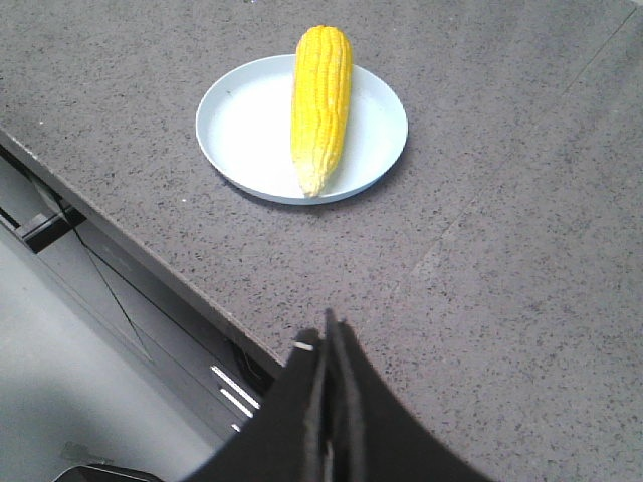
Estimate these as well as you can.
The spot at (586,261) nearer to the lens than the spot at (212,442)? Yes
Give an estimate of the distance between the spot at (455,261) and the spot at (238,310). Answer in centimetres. 16.4
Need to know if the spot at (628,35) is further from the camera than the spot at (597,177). Yes
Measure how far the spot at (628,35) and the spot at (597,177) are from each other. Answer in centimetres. 25.2
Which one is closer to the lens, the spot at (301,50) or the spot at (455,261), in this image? spot at (455,261)
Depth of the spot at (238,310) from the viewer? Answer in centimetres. 34.0
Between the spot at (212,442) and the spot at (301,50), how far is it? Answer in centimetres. 87.7
